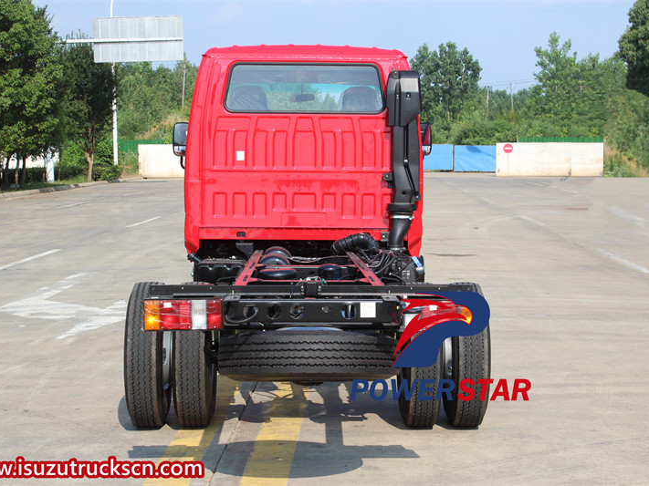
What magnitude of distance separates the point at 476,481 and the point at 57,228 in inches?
714

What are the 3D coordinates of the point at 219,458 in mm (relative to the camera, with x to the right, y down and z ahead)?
(-592, 1215, 5264)

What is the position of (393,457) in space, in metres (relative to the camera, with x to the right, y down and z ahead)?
(0.39, 1.22, 5.32)

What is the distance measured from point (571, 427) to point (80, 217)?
20.7 meters

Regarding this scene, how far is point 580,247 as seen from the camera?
17545 millimetres

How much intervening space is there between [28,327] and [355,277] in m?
4.83

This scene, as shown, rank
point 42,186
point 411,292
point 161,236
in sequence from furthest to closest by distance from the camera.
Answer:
point 42,186 → point 161,236 → point 411,292

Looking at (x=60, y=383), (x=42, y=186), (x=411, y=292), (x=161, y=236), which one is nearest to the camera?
(x=411, y=292)

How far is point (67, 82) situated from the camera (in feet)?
143

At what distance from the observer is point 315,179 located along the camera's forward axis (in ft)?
24.4

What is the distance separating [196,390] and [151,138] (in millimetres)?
65991

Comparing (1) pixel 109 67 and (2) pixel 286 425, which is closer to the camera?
(2) pixel 286 425

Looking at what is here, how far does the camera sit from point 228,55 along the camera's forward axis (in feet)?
24.7

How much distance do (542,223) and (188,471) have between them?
1855 centimetres

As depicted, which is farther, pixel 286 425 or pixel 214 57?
pixel 214 57

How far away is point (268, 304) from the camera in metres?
4.71

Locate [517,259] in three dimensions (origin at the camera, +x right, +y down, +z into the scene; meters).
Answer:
(3.21, 0.27, 15.59)

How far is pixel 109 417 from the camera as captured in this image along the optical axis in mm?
6194

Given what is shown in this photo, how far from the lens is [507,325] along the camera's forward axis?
9596mm

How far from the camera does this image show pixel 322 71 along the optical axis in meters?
7.72

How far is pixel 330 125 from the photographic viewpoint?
297 inches

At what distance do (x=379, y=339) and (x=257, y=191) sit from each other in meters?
2.82

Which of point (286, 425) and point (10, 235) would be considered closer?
point (286, 425)
